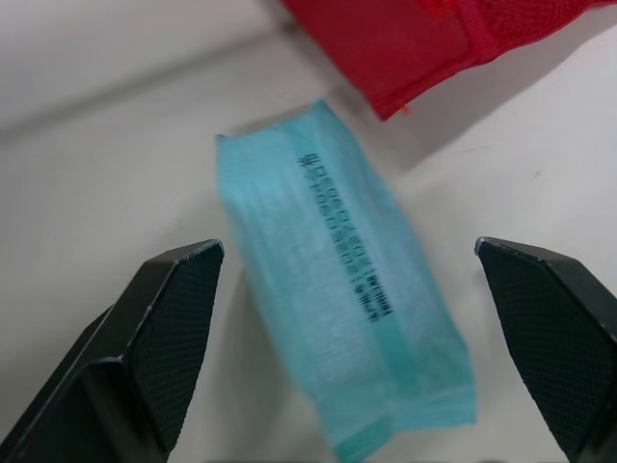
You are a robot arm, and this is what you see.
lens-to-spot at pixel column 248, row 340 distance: 4.4 inches.
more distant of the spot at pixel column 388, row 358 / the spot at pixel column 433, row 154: The spot at pixel column 433, row 154.
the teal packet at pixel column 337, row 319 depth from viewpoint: 3.6 inches.
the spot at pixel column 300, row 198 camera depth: 4.1 inches.
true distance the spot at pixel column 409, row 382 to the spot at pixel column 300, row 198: 2.1 inches.
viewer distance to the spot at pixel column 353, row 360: 3.5 inches.
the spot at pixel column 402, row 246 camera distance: 4.0 inches.
